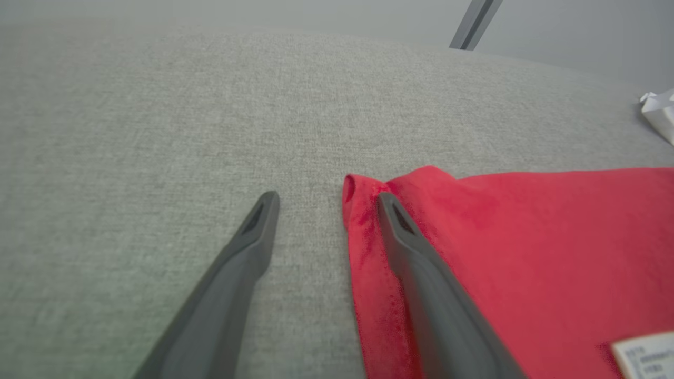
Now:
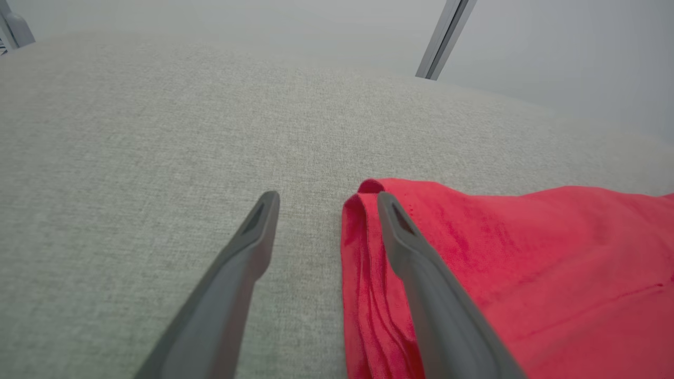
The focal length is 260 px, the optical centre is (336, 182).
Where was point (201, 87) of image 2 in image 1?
[203, 130]
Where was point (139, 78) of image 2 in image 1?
[91, 123]
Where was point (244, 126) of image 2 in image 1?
[304, 228]
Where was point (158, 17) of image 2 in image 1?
out of view
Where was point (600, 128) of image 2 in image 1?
out of view
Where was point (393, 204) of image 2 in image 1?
on the gripper
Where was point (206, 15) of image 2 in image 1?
out of view
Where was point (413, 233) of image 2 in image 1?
on the gripper
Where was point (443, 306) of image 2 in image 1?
on the gripper
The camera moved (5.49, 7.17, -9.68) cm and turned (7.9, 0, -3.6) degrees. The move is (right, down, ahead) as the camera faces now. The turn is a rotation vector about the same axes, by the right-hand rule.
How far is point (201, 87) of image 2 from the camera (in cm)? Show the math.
Match in image 1: (203, 130)
Lens distortion: small
With the camera's turn undone = (203, 130) rotated by (-7.9, 0, 3.6) degrees = (208, 158)
Parallax in y = 158 - 87 = 71 px
Pixels from centre = 158 - 182 = -24 px
Depth = (focal length * move down - pixels from centre * move ahead) / parallax = (260 * 7.17 - (-24) * (-9.68)) / 71 = (1864.2 - 232.32) / 71 = 1631.88 / 71 = 23.0 cm
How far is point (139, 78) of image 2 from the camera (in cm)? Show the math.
Match in image 1: (91, 123)
Lens distortion: too large to triangulate
Depth ≈ 22.0 cm
